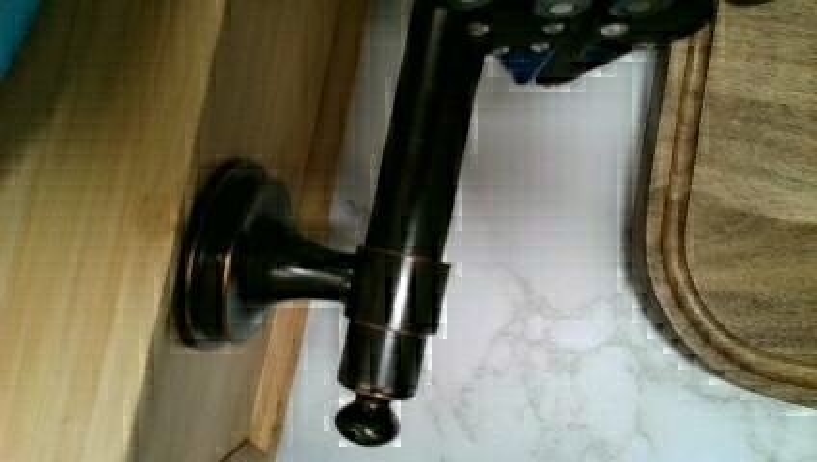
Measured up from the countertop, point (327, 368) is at 0 cm.
